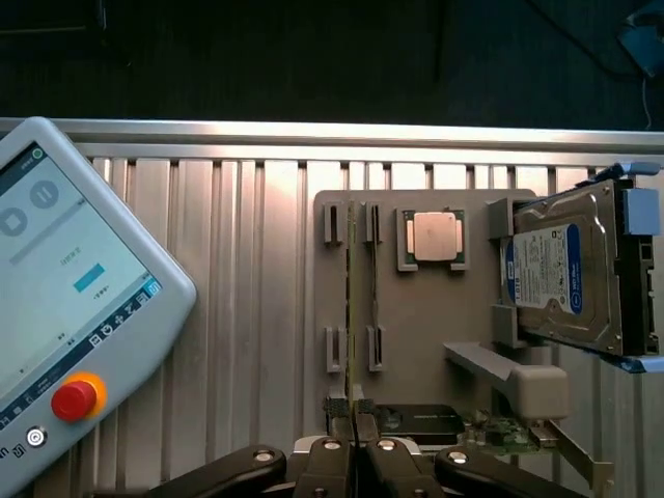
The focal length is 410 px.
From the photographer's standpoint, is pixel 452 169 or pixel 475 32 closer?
pixel 452 169

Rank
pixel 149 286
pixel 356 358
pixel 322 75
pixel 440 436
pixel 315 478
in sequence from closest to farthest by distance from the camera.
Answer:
pixel 315 478
pixel 440 436
pixel 149 286
pixel 356 358
pixel 322 75

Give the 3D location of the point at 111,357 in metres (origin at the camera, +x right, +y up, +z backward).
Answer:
(-0.178, -0.084, -0.328)

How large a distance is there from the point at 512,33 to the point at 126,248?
1.405 metres

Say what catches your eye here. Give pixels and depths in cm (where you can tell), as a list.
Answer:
- ram (353,301)
- teach pendant (73,312): 33.4 cm
- square processor chip (435,237): 35.9 cm
- hard drive (565,274): 27.1 cm

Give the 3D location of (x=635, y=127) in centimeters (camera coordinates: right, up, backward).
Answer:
(97.5, 40.6, -129.3)

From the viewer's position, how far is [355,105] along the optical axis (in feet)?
4.076

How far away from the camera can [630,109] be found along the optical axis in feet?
4.257

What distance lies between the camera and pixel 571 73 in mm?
1296

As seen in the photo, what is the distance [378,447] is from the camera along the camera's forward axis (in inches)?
3.83

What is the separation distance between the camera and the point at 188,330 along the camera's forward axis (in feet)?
1.210

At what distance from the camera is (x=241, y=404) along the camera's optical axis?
1.200 ft

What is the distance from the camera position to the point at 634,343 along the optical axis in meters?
0.225

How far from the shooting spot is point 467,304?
371mm

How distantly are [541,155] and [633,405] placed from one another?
0.252m

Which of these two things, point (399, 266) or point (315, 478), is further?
point (399, 266)

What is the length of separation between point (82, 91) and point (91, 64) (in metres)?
0.089

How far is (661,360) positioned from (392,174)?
24.5cm
